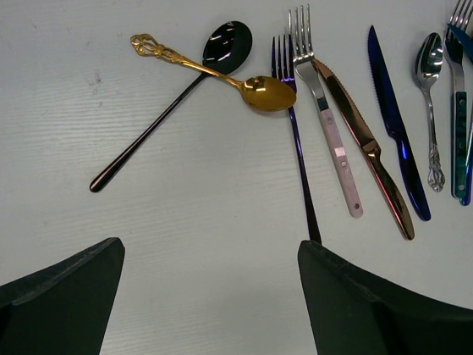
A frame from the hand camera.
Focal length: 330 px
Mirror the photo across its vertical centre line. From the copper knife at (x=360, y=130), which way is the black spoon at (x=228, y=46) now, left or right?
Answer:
right
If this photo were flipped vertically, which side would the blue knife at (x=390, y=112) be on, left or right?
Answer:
right
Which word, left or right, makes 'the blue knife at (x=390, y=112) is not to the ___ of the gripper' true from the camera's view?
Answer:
left
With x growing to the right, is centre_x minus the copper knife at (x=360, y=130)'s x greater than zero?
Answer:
no
